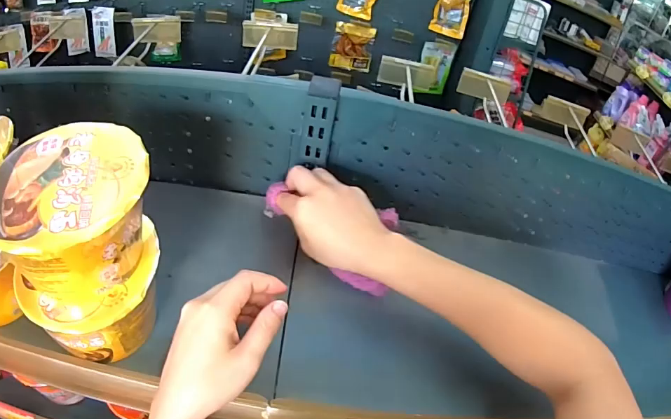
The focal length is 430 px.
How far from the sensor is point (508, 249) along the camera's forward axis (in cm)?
54.3

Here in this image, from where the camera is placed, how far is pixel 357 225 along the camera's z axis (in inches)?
15.48

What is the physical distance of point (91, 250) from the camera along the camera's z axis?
249 millimetres

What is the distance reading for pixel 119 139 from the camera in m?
0.30

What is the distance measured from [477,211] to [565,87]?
11.721 ft

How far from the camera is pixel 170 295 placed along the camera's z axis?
15.65 inches

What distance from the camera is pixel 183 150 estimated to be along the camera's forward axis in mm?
504

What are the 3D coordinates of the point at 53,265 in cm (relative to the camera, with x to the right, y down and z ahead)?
(-18.8, 3.1, 24.0)

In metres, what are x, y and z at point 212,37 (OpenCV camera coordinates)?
(-0.536, -0.771, 1.742)

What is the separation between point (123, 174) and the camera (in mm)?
273

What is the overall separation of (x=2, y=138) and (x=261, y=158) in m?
0.29

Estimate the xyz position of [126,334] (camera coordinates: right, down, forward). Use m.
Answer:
(-0.176, 0.099, 0.319)

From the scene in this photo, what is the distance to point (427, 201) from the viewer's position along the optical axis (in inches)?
20.35

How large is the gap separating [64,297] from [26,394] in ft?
1.46

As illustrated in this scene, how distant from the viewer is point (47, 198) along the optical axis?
0.811 ft
